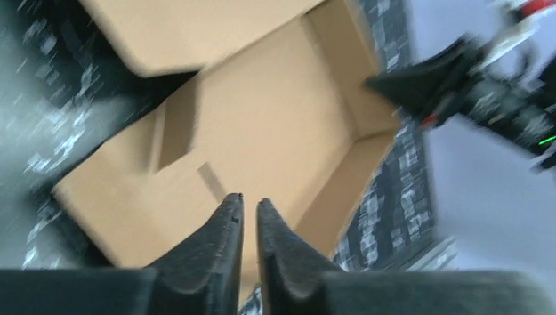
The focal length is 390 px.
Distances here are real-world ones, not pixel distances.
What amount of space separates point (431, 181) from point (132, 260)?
2.097 feet

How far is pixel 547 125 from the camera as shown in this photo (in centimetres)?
41.9

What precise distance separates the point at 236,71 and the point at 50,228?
8.52 inches

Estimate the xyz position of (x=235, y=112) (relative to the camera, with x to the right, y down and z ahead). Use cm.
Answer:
(-4.1, -4.3, 36.6)

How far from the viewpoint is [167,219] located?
290 millimetres

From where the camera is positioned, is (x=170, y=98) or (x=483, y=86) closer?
(x=170, y=98)

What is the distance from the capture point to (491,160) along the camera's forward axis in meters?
0.722

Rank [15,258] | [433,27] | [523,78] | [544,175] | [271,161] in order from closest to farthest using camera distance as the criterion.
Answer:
1. [15,258]
2. [271,161]
3. [523,78]
4. [544,175]
5. [433,27]

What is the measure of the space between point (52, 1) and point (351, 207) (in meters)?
0.312

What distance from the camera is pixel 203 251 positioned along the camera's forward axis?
9.0 centimetres

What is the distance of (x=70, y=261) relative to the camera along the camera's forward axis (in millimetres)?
245

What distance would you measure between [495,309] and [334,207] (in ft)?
1.248

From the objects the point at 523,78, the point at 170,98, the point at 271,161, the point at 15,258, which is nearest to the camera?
the point at 15,258

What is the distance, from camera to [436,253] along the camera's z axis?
2.438 ft

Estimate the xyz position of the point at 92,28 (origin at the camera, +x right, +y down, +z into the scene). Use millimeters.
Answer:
(-135, -94, 269)

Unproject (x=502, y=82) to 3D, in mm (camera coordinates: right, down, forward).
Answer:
(239, -80, 424)

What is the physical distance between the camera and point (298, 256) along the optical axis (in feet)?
0.288

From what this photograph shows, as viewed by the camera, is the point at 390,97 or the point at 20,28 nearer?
the point at 20,28

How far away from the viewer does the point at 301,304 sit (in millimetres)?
40

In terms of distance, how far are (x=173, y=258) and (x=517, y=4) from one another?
432mm

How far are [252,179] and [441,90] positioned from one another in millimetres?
238

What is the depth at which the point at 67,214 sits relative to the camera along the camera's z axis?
245mm

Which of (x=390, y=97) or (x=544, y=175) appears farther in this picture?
(x=544, y=175)
